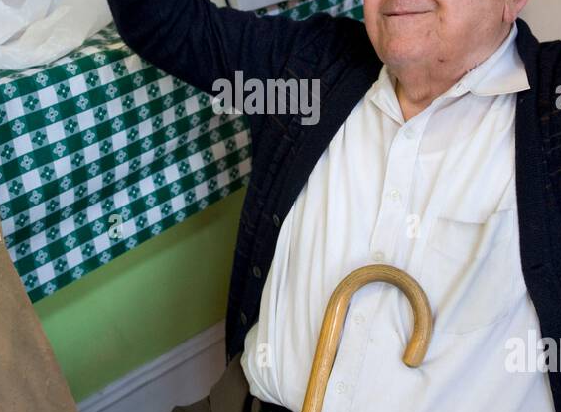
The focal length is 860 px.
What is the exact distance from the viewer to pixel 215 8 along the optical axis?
5.00 feet

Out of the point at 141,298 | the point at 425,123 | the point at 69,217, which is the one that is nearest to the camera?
the point at 425,123

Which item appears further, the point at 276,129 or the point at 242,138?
the point at 242,138

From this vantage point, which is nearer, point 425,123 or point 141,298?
point 425,123

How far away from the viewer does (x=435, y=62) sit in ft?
4.24

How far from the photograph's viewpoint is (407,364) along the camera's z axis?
1.23 meters

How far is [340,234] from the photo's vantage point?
53.2 inches

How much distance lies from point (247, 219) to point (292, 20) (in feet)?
1.24

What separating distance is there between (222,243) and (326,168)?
63cm

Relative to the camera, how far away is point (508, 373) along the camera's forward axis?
4.01ft

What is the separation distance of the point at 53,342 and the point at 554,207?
101 cm

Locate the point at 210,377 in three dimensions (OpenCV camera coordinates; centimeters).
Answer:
(-17, 41, 209)

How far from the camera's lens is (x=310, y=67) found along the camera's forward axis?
4.88 ft

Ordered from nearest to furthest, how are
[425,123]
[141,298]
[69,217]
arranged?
[425,123], [69,217], [141,298]

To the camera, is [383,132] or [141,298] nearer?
[383,132]

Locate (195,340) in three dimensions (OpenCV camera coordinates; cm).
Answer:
(-20, 31, 201)

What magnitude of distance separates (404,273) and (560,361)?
0.24 meters

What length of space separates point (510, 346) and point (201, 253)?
2.89ft

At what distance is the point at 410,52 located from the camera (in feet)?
4.24

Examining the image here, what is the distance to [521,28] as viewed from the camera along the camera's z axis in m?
1.35

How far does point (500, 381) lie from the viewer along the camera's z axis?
4.02 feet

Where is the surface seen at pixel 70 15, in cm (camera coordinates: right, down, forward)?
(-40, -36, 160)

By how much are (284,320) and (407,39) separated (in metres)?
0.48
